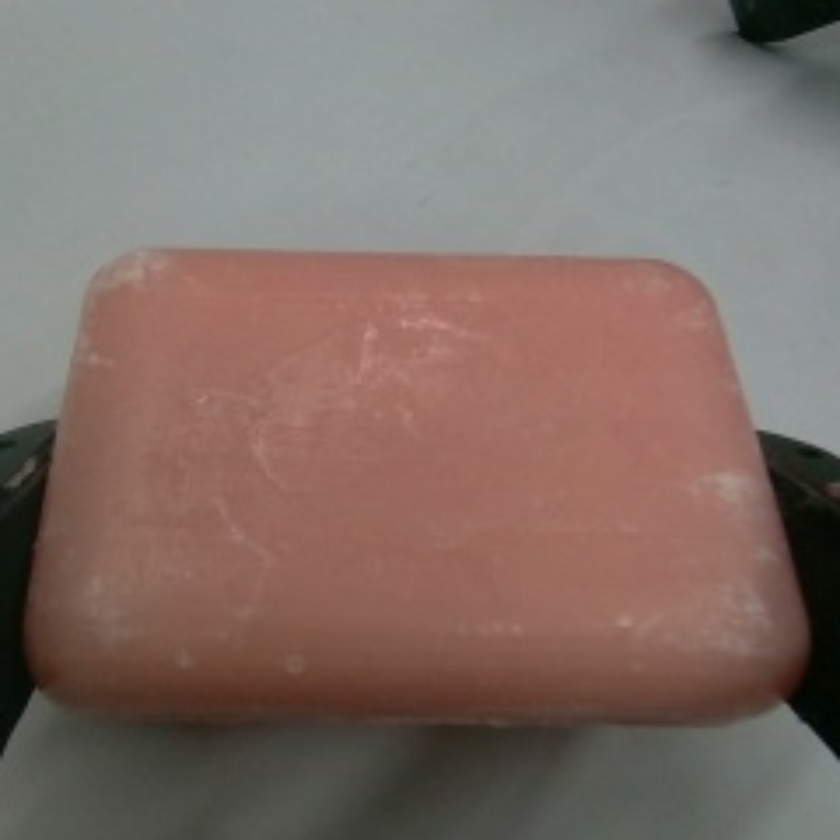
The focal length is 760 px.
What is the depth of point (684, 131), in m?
0.164
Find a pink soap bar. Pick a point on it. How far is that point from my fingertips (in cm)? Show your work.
Where the fingertips would meet: at (380, 471), depth ≈ 11.4 cm
Pink soap bar: at (411, 512), depth ≈ 7.4 cm
Ahead = object depth - fingertip depth = 7.4 - 11.4 = -4.0 cm
Right of the fingertips ≈ 0.0 cm
Down from the fingertips ≈ 0.1 cm
Distance = √(ahead² + right² + down²) = √((-4.0)² + 0.0² + 0.1²) = 4.0 cm
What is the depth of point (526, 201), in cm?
15.2
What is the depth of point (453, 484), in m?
0.075
